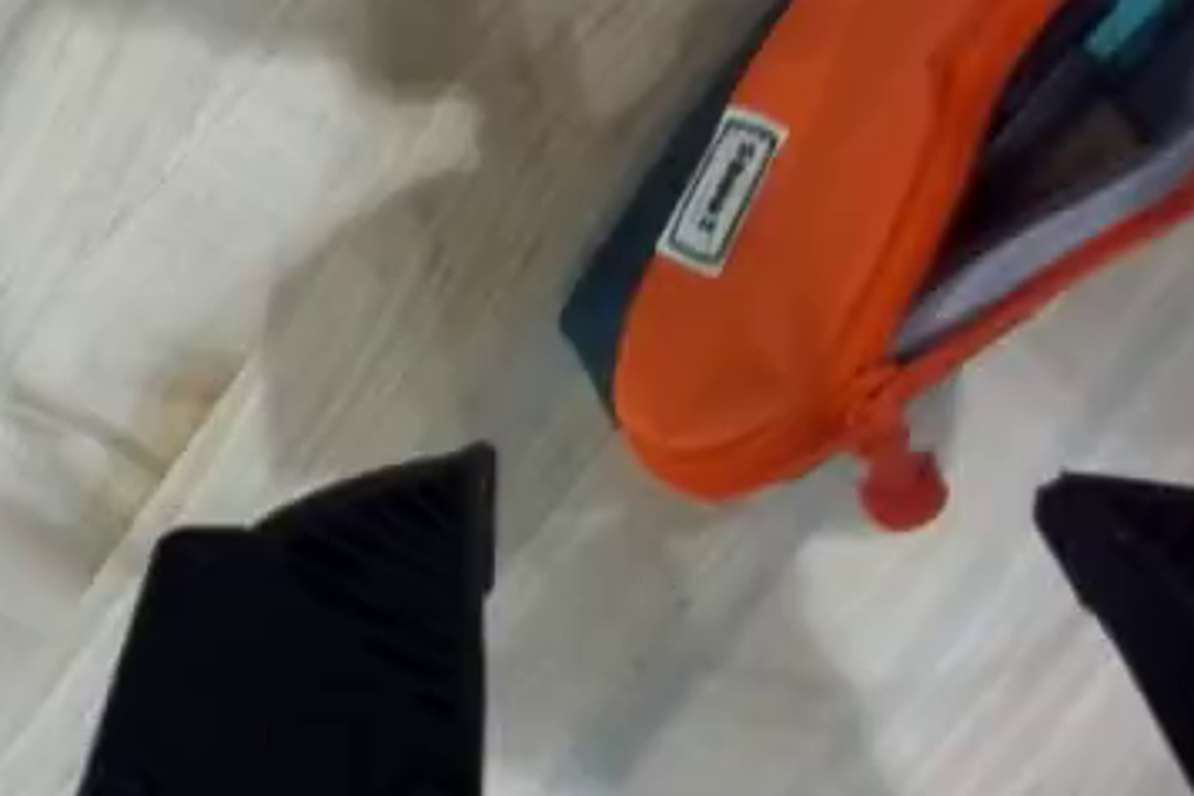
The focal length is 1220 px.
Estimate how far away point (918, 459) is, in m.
0.252
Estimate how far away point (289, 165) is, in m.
0.314
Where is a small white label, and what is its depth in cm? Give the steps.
Location: (714, 188)
Opposite edges: (682, 266), (758, 114)
Size in the image = sqrt((758 - 682)^2 + (266 - 114)^2) = 170 px
True size: about 3.8 cm
Distance from the camera = focal length * true size / size in the image = 1220 * 3.8 / 170 = 27.3 cm
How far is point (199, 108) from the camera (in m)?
0.309
